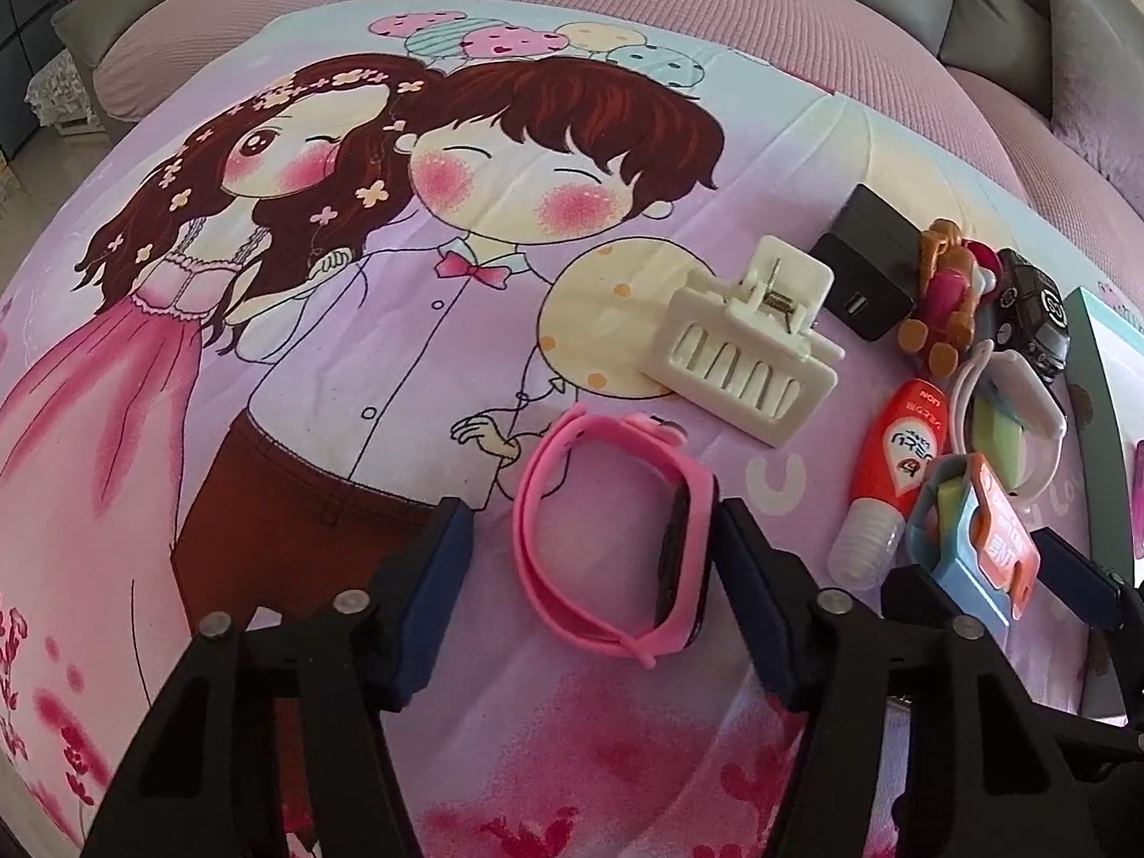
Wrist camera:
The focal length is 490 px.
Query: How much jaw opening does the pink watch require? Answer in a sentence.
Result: It measures about 4.7 cm.
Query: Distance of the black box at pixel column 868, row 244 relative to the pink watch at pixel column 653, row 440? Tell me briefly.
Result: Looks like 10.6 cm.
